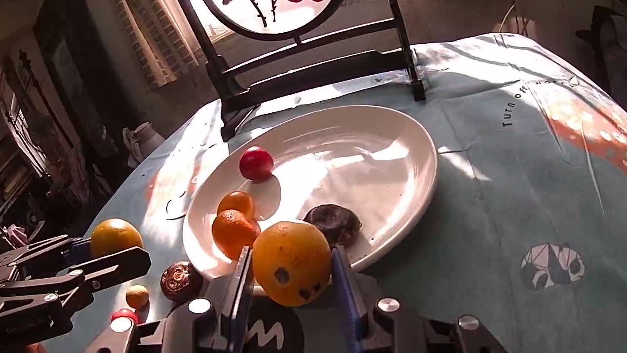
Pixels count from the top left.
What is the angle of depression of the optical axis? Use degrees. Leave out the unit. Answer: 34
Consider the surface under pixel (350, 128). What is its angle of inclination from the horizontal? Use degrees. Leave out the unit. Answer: 32
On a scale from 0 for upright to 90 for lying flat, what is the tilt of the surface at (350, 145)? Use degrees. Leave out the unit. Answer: 81
